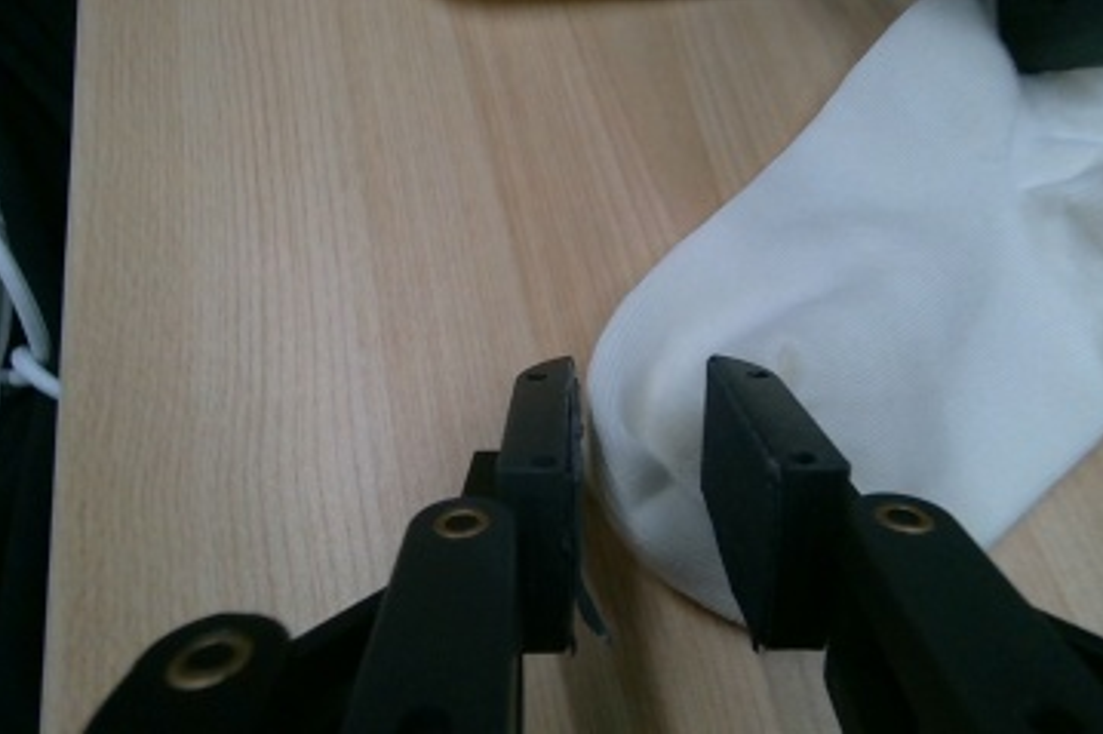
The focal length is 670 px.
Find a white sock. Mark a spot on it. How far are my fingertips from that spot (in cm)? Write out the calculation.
Where the fingertips would meet: pixel (638, 404), depth ≈ 11.2 cm
White sock: pixel (960, 262), depth ≈ 12.6 cm
Forward = object depth − fingertip depth = 12.6 − 11.2 = 1.4 cm
Right of the fingertips ≈ 6.2 cm
Down from the fingertips ≈ -2.6 cm
Total distance = √(forward² + right² + down²) = √(1.4² + 6.2² + (-2.6)²) = 6.9 cm
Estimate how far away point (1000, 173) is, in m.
0.143
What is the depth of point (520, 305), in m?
0.128
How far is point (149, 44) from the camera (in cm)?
15.1
